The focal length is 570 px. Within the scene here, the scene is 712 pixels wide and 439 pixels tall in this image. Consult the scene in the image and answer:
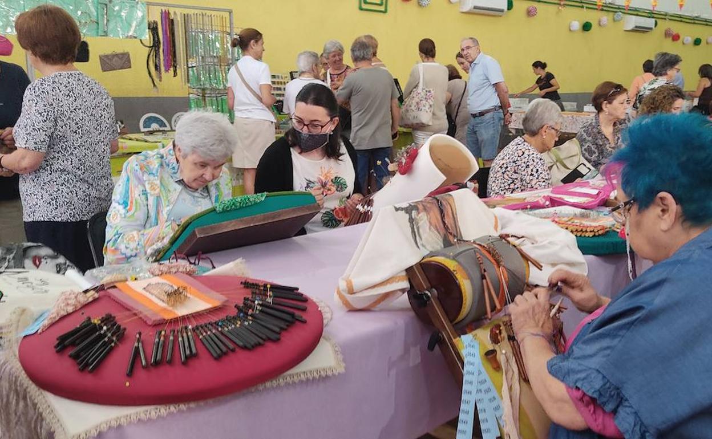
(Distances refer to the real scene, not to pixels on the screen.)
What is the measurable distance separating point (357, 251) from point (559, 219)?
3.86ft

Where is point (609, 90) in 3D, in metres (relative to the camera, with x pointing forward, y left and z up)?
(3.88, -1.72, 0.88)

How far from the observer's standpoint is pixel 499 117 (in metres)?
5.81

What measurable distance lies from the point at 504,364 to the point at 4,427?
1043mm

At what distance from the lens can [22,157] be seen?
86.9 inches

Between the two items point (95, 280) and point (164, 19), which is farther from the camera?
point (164, 19)

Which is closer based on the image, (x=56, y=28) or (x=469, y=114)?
(x=56, y=28)

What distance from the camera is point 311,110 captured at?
2.47 meters

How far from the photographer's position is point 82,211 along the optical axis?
2414 millimetres

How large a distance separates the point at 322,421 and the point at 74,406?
1.71ft

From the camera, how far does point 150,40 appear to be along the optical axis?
523 centimetres

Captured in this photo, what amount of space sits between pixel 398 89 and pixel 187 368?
497 centimetres

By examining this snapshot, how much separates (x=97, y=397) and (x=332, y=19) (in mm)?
6693

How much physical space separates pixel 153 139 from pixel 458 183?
3.00 meters

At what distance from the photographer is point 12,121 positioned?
10.00 ft

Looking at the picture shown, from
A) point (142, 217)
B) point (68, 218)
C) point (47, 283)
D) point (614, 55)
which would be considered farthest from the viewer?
point (614, 55)

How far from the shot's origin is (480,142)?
593 centimetres

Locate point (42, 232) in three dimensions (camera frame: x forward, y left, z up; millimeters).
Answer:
(2373, 1307, -56)

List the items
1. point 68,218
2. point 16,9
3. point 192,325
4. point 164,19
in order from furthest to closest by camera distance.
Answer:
point 164,19 → point 16,9 → point 68,218 → point 192,325

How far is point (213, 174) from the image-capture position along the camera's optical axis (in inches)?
80.3

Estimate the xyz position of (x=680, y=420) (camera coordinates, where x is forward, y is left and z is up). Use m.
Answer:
(0.91, -0.52, -0.32)

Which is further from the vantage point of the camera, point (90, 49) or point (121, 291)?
point (90, 49)

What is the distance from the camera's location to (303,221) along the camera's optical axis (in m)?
1.98
